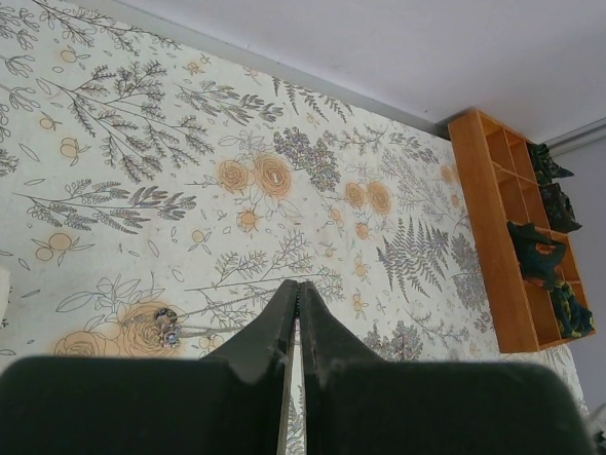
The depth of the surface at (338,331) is 9.5cm.
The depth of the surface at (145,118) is 29.3cm.
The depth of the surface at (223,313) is 28.8cm.
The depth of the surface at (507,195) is 61.9cm.
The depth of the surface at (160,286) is 26.4cm.
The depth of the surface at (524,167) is 67.6cm.
